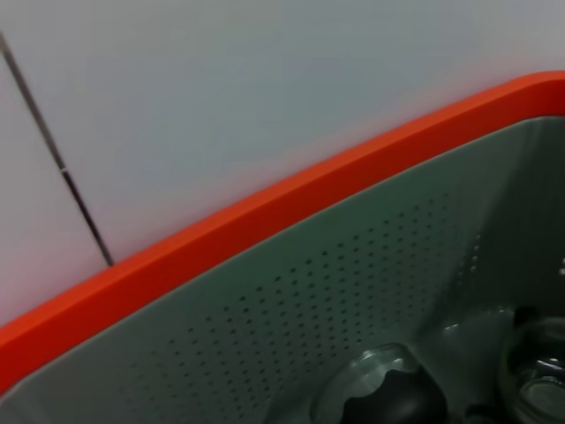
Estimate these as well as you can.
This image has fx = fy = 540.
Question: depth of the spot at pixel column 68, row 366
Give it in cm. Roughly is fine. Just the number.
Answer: 24

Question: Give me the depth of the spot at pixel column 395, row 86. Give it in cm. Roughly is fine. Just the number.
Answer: 26

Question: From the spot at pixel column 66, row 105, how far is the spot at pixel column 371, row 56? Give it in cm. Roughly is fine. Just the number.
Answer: 13

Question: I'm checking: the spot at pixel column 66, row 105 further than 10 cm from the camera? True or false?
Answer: true

